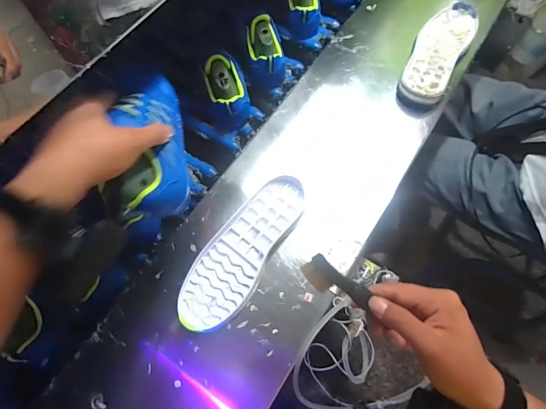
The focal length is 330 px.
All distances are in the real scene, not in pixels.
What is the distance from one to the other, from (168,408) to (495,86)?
2.832 feet

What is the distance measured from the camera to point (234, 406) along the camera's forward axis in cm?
40.0

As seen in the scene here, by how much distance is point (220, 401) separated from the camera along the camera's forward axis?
0.402 metres

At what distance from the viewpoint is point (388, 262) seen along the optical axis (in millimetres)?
1080

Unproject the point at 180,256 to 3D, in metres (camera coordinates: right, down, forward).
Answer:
(-0.131, 0.074, 0.477)

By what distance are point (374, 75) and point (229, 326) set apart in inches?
19.02

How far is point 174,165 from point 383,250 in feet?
2.853

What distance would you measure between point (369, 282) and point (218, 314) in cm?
22.3

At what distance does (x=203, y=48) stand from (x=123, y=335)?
24.27 inches

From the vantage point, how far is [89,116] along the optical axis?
0.986ft

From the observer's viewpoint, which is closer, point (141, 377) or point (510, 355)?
point (141, 377)

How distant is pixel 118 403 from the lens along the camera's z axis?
41.0 centimetres

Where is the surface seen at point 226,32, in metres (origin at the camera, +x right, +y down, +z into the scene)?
(-0.106, -0.393, 0.765)

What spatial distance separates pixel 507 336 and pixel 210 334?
0.988 meters

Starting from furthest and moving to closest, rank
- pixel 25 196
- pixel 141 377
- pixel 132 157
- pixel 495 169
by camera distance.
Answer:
pixel 495 169, pixel 141 377, pixel 132 157, pixel 25 196

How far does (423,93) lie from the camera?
0.528 m

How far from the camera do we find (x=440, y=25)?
60.2 cm

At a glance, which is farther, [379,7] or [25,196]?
[379,7]

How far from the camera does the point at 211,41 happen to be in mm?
762

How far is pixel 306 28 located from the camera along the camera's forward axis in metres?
0.664

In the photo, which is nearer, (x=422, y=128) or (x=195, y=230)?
(x=195, y=230)

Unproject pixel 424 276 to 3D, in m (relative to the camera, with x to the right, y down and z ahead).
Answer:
(0.475, 0.225, 1.025)

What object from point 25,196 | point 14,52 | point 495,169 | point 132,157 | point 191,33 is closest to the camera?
point 25,196
